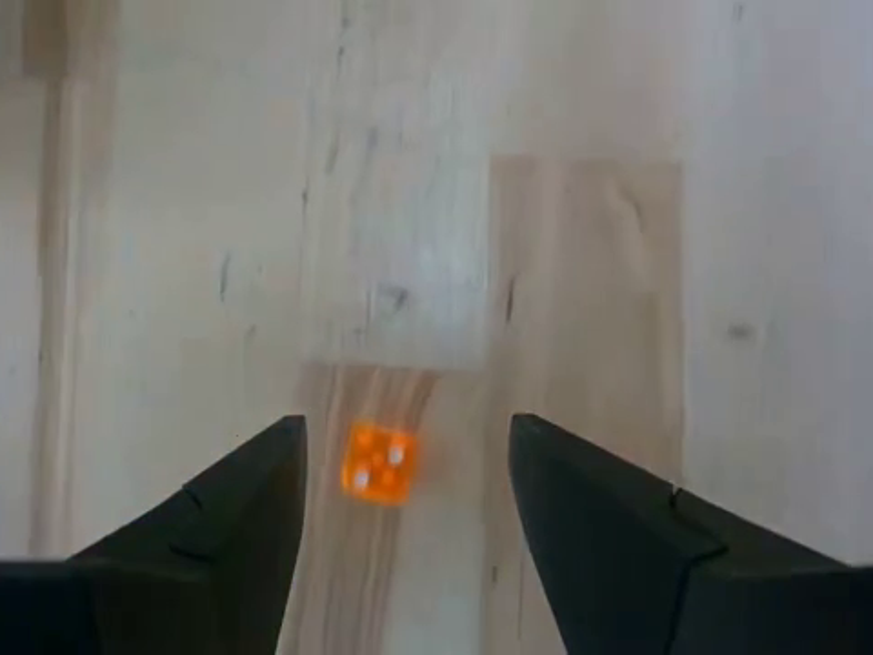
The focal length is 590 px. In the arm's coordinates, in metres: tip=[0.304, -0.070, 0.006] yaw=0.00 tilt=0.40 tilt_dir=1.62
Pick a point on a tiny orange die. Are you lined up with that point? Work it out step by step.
Tiny orange die: at (379, 463)
Going straight down, the gripper lands at: (408, 424)
Error right in the picture: about -0.006 m
Error up in the picture: about -0.008 m
Picture right, in the arm's axes = (cos(yaw), sin(yaw)) = (cos(0.00), sin(0.00)) = (1.000, 0.000)
Picture up, in the arm's axes = (-sin(yaw), cos(yaw)) = (0.000, 1.000)
Move = error right * picture right + error up * picture up = -0.006 * (1.000, 0.000) + (-0.008) * (0.000, 1.000) = (-0.006, -0.008) m
Target = tip + move = (0.304, -0.070) + (-0.006, -0.008) = (0.298, -0.078) m
Distance to move = sqrt((-0.006)^2 + (-0.008)^2) = 0.010 m
Lined up (within 0.02 m)? 0.010 < 0.02, so yes
